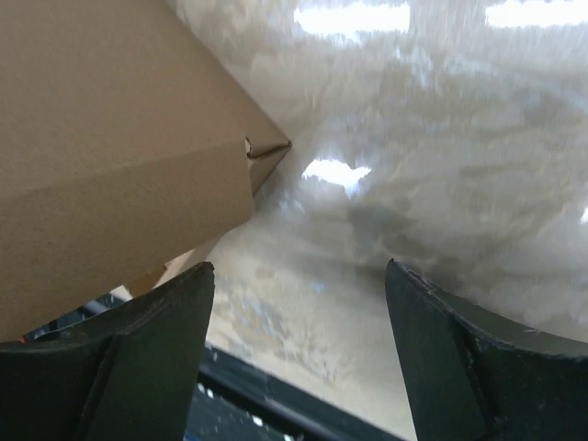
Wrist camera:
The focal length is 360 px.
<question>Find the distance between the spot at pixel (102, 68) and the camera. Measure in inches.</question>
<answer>4 inches</answer>
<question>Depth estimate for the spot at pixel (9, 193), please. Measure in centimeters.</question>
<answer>8 centimeters</answer>
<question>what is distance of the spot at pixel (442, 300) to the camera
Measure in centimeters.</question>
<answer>10 centimeters</answer>
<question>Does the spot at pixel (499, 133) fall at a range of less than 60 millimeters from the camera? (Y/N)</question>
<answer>N</answer>
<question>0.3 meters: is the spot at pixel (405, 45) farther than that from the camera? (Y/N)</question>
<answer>N</answer>
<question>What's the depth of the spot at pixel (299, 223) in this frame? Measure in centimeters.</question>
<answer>17 centimeters</answer>
